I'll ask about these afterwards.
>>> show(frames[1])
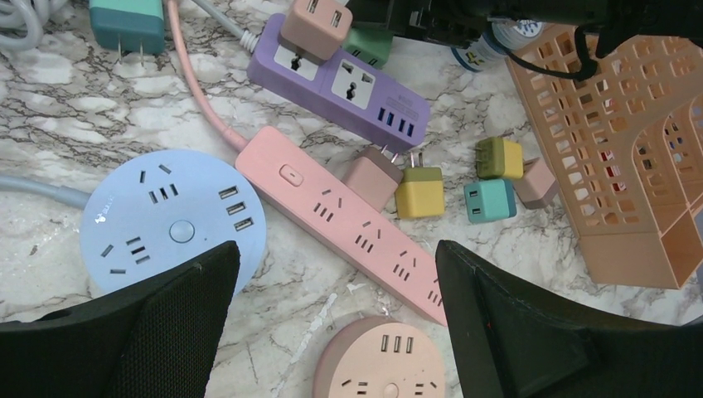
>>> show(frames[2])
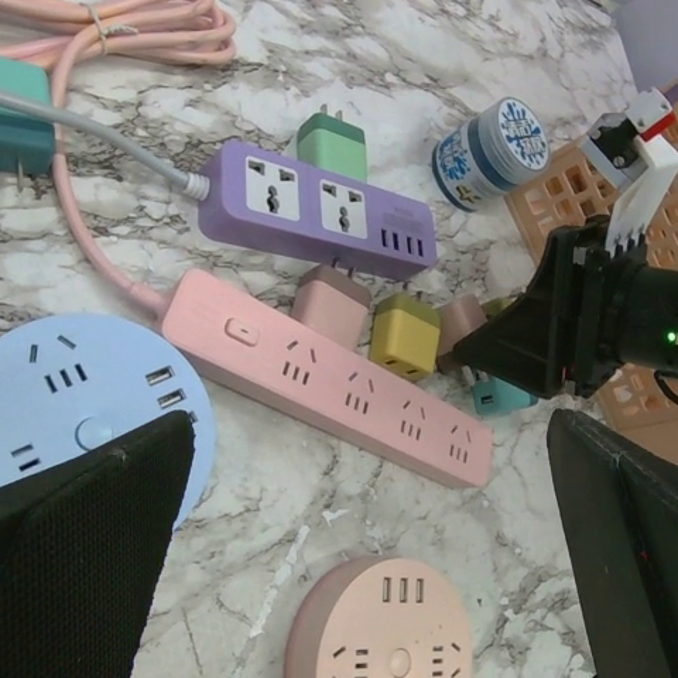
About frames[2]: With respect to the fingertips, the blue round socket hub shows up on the left side of the frame.
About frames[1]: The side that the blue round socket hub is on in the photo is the left.
